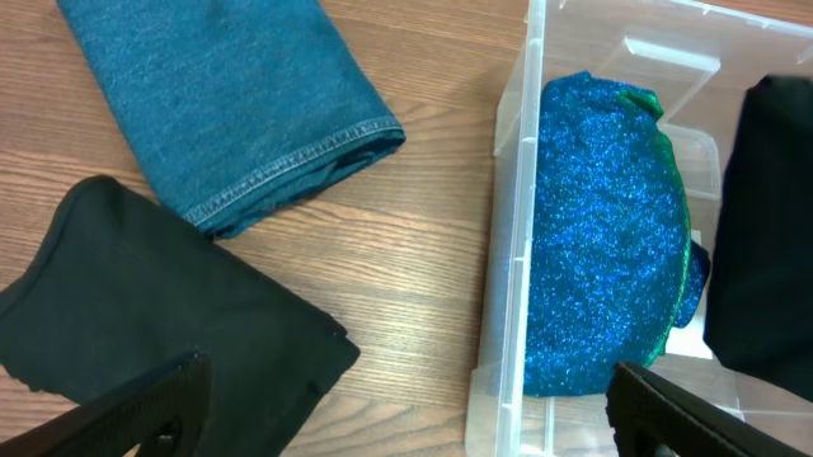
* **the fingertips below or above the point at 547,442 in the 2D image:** above
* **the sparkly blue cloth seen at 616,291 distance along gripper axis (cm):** 18.6
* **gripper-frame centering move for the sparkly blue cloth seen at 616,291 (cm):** right 15.7 / down 10.5
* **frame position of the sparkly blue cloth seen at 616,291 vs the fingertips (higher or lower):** higher
